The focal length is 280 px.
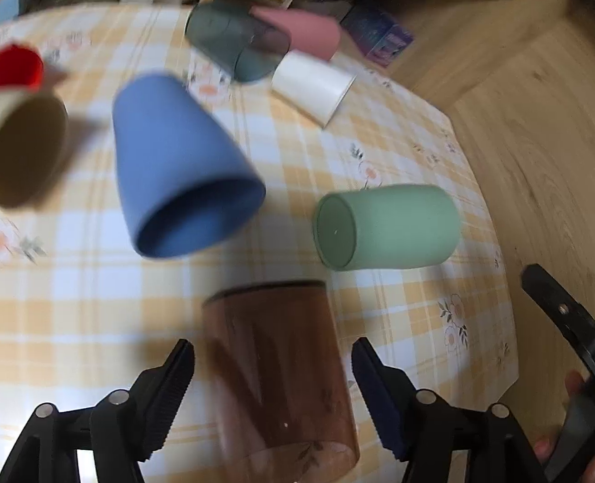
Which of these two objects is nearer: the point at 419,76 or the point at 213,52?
the point at 213,52

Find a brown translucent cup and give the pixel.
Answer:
(278,384)

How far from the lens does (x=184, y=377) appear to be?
90 mm

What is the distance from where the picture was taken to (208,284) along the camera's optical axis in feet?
0.517

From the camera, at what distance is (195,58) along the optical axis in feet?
0.751

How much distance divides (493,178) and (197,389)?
1.961 ft

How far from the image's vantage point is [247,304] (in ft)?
0.344

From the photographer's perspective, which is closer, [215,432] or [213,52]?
[215,432]

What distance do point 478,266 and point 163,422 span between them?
41.4cm

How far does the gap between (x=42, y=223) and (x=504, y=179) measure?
2.154 feet

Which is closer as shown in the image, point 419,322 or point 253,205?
point 253,205

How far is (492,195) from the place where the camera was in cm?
45.9

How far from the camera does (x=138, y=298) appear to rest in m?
0.134

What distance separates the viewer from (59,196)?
0.127 meters

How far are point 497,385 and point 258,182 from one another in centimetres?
42.0

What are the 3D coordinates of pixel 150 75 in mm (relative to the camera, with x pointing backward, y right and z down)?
(-130, -85, -104)

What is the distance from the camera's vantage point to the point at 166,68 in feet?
0.679

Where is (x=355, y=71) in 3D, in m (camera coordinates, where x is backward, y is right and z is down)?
(-0.385, 0.098, -0.275)
